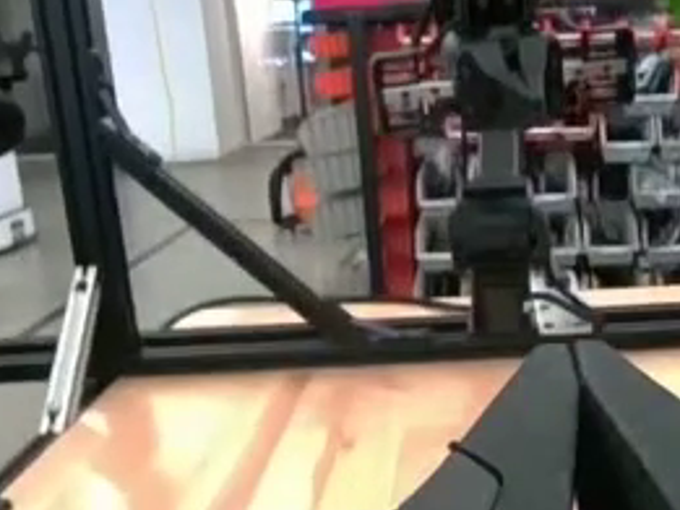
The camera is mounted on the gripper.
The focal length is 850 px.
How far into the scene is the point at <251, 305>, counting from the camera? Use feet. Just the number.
3.0
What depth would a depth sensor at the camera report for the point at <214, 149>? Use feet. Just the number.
16.6
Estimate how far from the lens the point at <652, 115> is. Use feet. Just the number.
6.6
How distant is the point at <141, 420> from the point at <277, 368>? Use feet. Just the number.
0.4
